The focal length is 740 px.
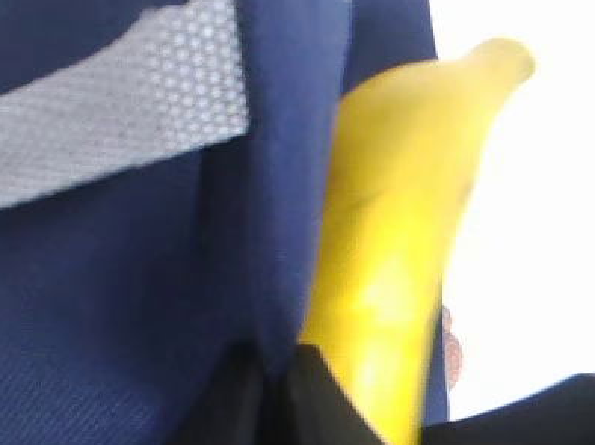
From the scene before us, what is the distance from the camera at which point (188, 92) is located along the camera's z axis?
10.8cm

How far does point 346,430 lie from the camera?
0.09 m

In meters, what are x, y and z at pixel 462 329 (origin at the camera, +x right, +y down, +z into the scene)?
(0.113, 0.073, 0.513)

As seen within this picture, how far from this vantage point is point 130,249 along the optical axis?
0.424ft

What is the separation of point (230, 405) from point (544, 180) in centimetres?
48.4

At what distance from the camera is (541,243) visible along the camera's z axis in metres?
0.55

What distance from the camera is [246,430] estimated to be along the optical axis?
0.09m

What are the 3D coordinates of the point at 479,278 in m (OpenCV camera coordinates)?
(0.124, 0.038, 0.516)

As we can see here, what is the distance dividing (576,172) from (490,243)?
0.314ft

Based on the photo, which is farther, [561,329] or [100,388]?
[561,329]

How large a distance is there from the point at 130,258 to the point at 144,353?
0.02 metres

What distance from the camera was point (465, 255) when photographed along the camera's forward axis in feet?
1.66

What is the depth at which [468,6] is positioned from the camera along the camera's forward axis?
47.7 centimetres

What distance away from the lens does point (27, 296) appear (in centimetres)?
12.3

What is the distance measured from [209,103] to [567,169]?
48.8 cm

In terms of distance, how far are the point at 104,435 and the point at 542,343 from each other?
48.4cm

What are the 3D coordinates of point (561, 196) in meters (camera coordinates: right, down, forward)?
(0.190, -0.018, 0.550)

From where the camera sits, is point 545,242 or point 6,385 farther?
point 545,242

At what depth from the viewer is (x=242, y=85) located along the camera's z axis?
10.9cm
